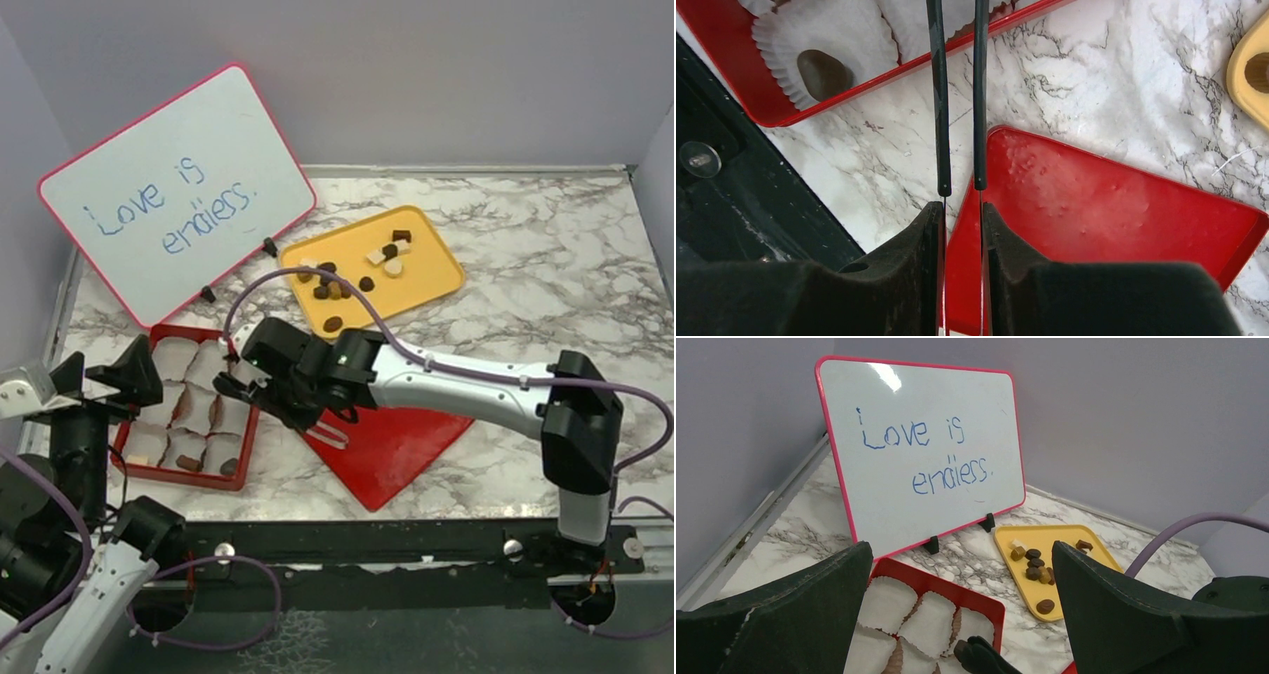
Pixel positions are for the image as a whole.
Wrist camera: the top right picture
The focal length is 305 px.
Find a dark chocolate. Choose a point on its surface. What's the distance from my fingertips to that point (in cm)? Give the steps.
Where the fingertips would meet: pixel (963, 208), depth: about 14.9 cm
Dark chocolate: pixel (821, 72), depth: about 19.3 cm
Forward = object depth - fingertip depth = 19.3 - 14.9 = 4.4 cm
Right of the fingertips: about -9.3 cm
Down from the fingertips: about -8.1 cm
Straight-line distance = sqrt(forward^2 + right^2 + down^2) = sqrt(4.4^2 + (-9.3)^2 + (-8.1)^2) = 13.1 cm
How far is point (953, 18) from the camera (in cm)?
19.2
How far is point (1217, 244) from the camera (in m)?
0.264
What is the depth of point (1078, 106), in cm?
22.5
